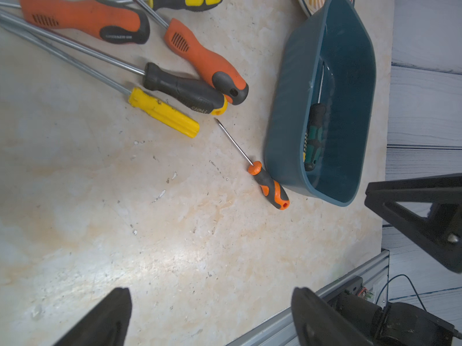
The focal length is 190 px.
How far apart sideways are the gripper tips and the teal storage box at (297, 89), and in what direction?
Measured left/right from the fingertips, the teal storage box at (297, 89) sits 11cm to the right.

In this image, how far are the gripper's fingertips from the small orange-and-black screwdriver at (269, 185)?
Right now, the small orange-and-black screwdriver at (269, 185) is 18cm from the gripper tips.

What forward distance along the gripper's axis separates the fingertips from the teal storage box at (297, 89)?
Looking down the gripper's axis, the fingertips are behind the teal storage box at (297, 89) by 19cm.

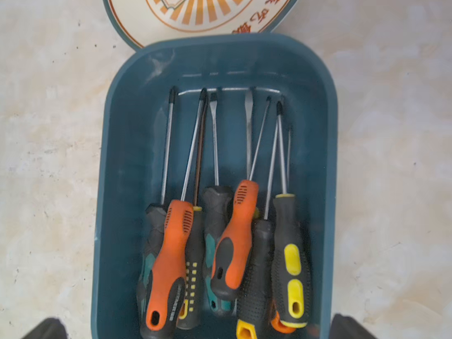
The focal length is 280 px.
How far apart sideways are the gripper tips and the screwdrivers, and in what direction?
Measured left/right from the fingertips, the screwdrivers sit 3cm to the right.

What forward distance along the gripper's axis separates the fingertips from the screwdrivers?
Looking down the gripper's axis, the fingertips are behind the screwdrivers by 10cm.

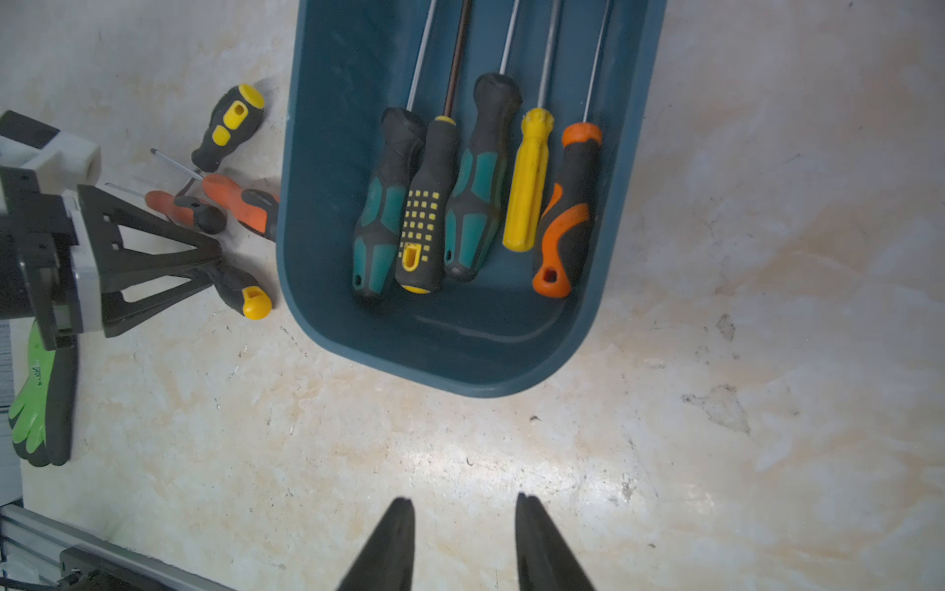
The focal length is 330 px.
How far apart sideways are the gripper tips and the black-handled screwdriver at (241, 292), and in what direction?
Measured left/right from the fingertips, the black-handled screwdriver at (241, 292) sits 18cm to the left.

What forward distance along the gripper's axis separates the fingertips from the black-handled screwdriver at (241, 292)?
Looking down the gripper's axis, the fingertips are behind the black-handled screwdriver at (241, 292) by 18cm.

